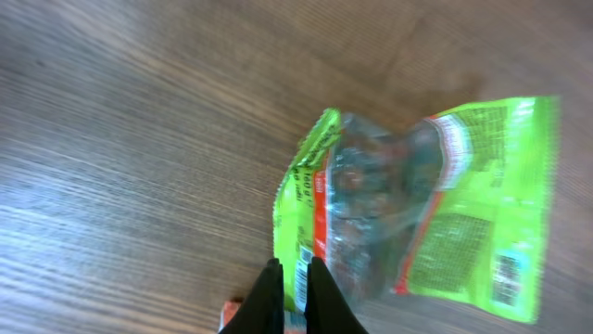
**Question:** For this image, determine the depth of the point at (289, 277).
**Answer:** 0.183 m

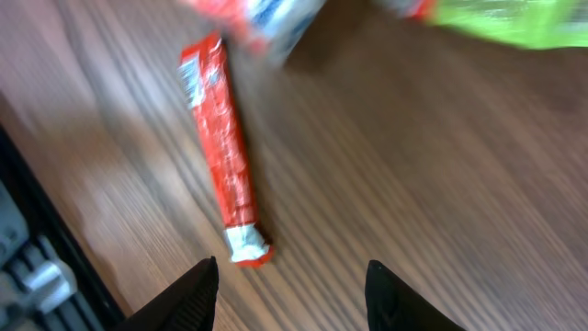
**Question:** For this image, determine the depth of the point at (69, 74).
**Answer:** 0.232 m

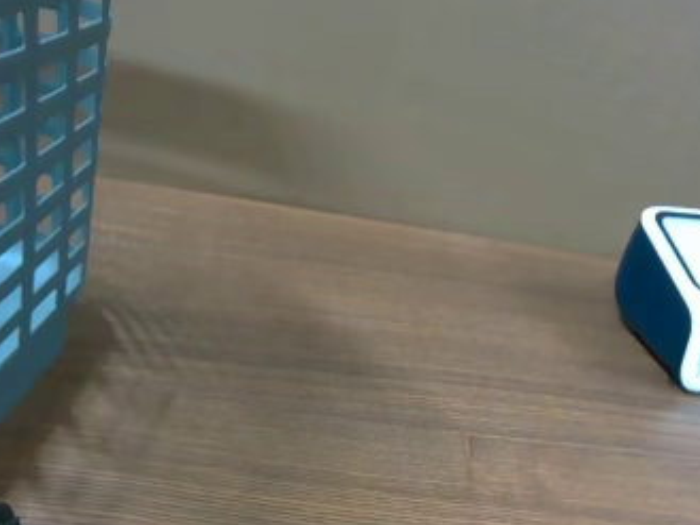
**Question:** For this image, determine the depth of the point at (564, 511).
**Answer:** 0.342 m

